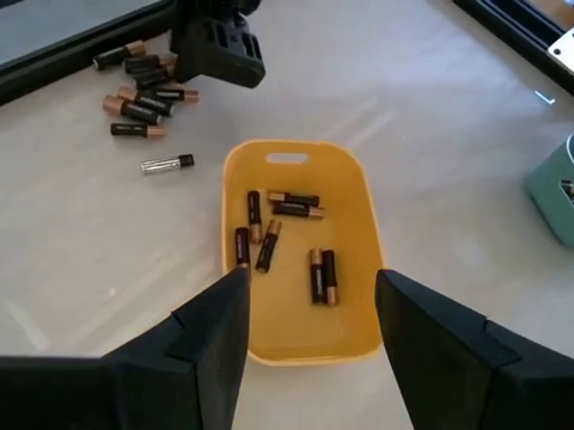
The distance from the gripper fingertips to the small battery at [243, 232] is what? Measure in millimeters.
Close to 193 mm.
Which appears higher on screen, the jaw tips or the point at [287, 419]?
The jaw tips are higher in the frame.
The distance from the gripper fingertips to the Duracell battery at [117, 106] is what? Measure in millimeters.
Close to 286 mm.
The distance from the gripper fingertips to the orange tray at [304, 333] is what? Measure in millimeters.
Close to 186 mm.
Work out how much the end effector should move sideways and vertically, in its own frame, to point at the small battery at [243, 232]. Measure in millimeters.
Go 29 mm left and 57 mm down.
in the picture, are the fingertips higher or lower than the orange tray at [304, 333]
In the picture, the fingertips appear higher than the orange tray at [304, 333].
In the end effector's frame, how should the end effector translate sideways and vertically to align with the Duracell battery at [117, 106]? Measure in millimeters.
Go 139 mm left and 33 mm up.
